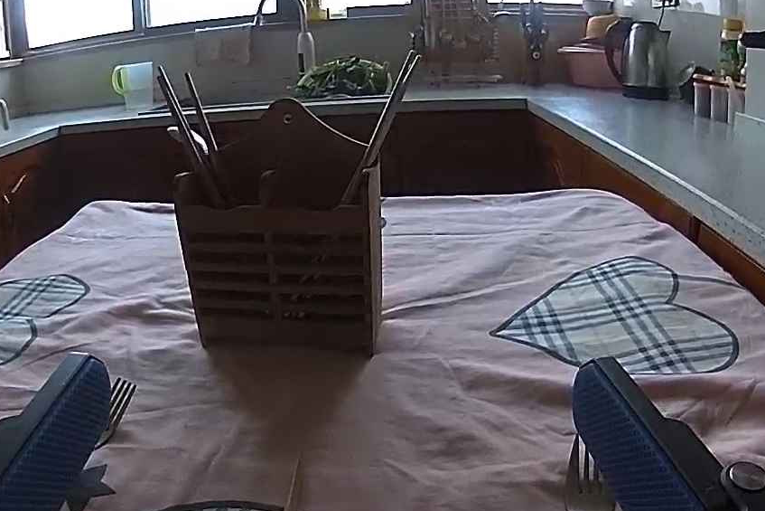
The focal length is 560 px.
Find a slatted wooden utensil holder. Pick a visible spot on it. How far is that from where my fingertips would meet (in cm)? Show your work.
Where the fingertips would meet: pixel (342, 350), depth ≈ 12.9 cm
Slatted wooden utensil holder: pixel (273, 276), depth ≈ 40.1 cm
Ahead = object depth − fingertip depth = 40.1 − 12.9 = 27.2 cm
Right of the fingertips ≈ -4.8 cm
Down from the fingertips ≈ 2.1 cm
Straight-line distance = √(ahead² + right² + down²) = √(27.2² + (-4.8)² + 2.1²) = 27.7 cm
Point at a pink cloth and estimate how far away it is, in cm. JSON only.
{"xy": [433, 447], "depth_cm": 29.5}
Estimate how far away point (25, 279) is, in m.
0.548
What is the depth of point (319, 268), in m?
0.394
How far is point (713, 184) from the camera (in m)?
0.566
